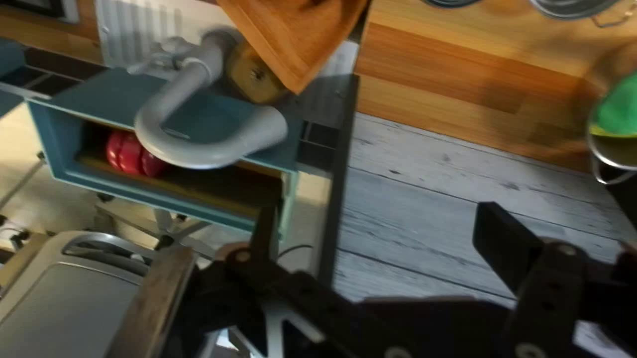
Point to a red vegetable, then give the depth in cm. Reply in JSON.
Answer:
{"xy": [130, 154], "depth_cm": 37.7}

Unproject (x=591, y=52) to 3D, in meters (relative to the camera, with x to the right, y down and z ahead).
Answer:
(0.285, -0.132, 0.381)

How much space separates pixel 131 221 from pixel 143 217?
0.143 ft

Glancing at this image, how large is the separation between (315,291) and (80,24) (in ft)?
1.75

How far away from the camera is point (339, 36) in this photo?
417 mm

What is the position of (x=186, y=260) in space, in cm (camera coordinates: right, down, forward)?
(-3.8, 2.4, 10.7)

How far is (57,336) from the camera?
33.25 inches

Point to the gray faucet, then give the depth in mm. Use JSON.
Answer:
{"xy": [256, 135], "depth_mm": 325}

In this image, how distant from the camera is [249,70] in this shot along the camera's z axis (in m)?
0.41

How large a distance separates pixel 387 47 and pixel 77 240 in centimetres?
102.6

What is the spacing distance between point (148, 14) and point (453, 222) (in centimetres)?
42.8

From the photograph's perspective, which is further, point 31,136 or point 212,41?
point 31,136

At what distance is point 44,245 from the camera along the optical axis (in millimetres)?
998

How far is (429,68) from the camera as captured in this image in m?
0.42

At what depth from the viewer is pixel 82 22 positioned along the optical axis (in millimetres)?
467

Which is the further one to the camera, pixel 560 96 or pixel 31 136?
pixel 31 136

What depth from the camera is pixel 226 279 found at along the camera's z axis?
112 mm

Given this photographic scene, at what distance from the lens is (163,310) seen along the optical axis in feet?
0.29
